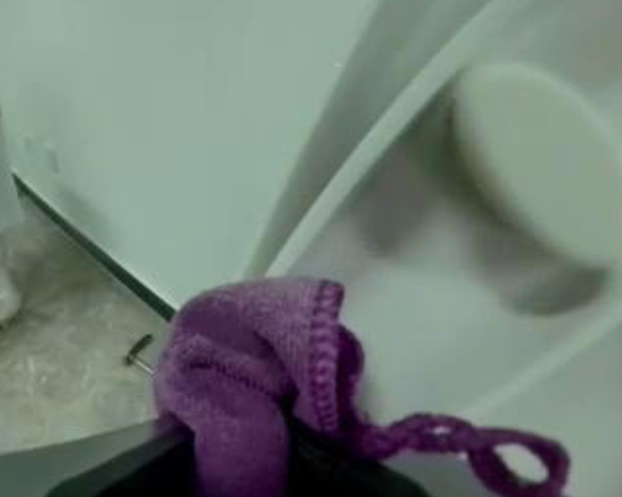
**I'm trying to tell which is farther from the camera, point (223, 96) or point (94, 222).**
point (94, 222)

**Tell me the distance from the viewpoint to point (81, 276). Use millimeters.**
approximately 913 millimetres

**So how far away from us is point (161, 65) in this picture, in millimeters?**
approximately 507 millimetres

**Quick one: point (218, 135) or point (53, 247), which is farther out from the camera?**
point (53, 247)

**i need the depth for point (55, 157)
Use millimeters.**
approximately 844 millimetres

